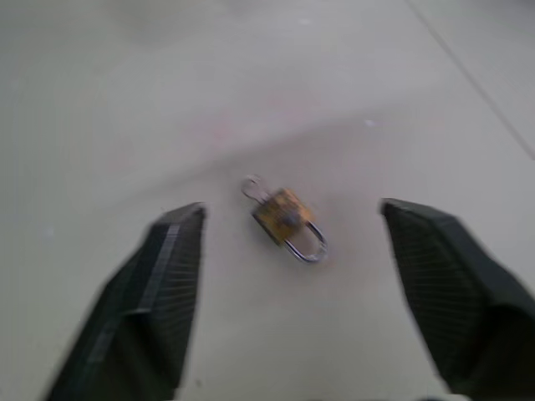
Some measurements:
Question: Before I do anything, I need to know how wide the padlock at column 281, row 213 is. A rough figure will do.
Answer: 1 inch

